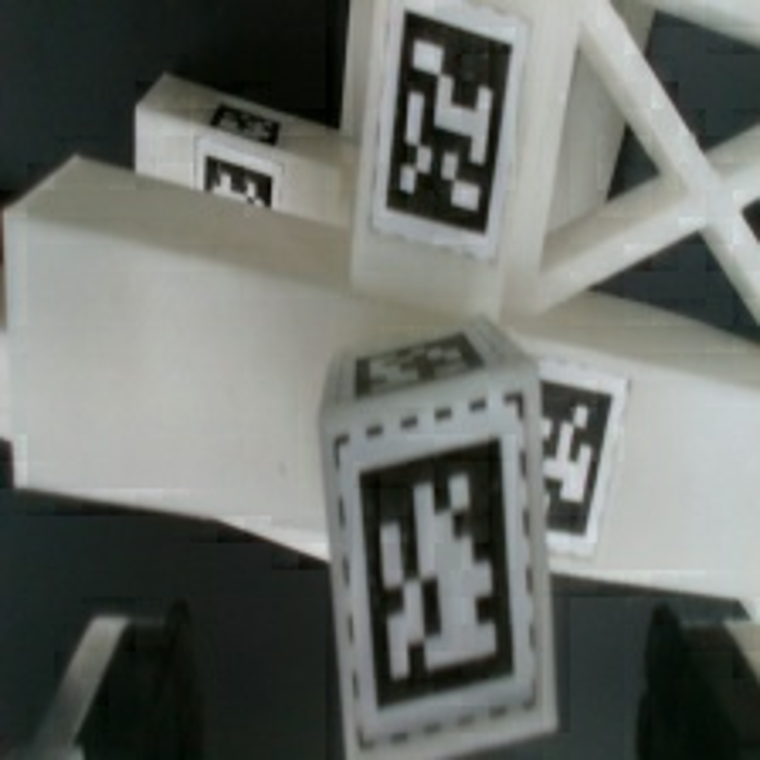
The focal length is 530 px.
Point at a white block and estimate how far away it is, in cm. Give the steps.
Position in the image: (432, 449)
Opposite edges: (331, 547), (545, 535)
Span in the image = sqrt((545 - 331)**2 + (547 - 535)**2) = 214 px
True span ~ 2.9 cm
Distance = focal length * true span / span in the image = 530 * 2.9 / 214 = 7.2 cm
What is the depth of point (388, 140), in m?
0.10
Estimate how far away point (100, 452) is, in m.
0.10
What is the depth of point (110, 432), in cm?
10.1
